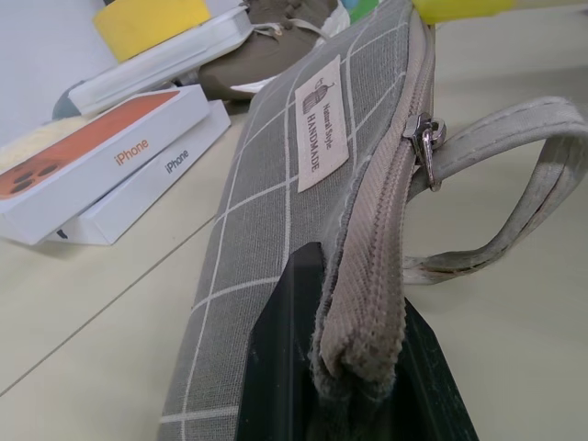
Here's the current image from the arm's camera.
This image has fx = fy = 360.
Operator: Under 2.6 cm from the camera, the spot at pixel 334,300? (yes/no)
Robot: No
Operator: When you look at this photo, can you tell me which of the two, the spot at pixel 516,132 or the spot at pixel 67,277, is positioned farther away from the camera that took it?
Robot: The spot at pixel 67,277
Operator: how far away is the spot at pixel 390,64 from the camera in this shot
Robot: 11.2 cm
